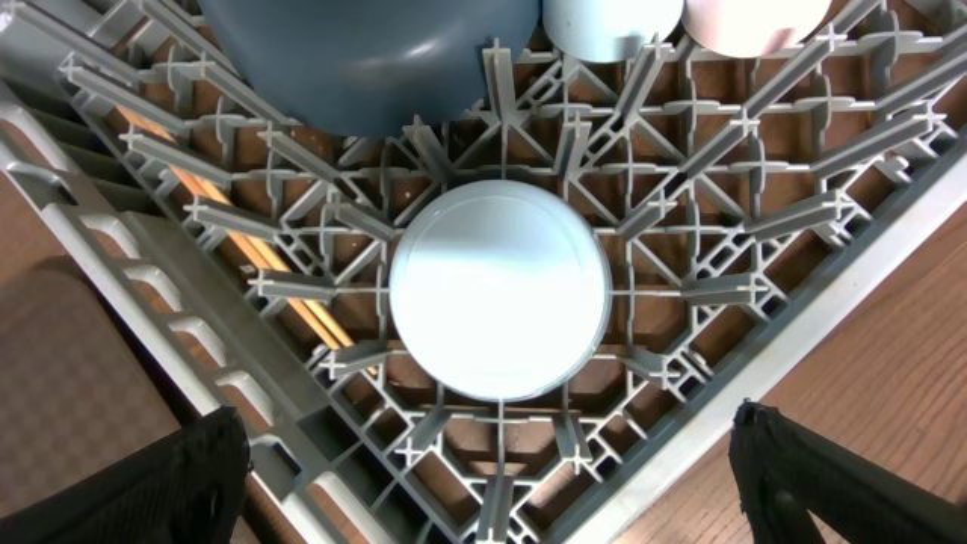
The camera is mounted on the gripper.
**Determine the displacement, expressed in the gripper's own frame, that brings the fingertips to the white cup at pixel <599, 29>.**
It's 60 mm to the right, 79 mm up and 205 mm forward in the gripper's frame.

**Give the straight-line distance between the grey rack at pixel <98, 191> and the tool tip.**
308 mm, roughly.

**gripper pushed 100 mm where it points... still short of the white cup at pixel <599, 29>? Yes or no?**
yes

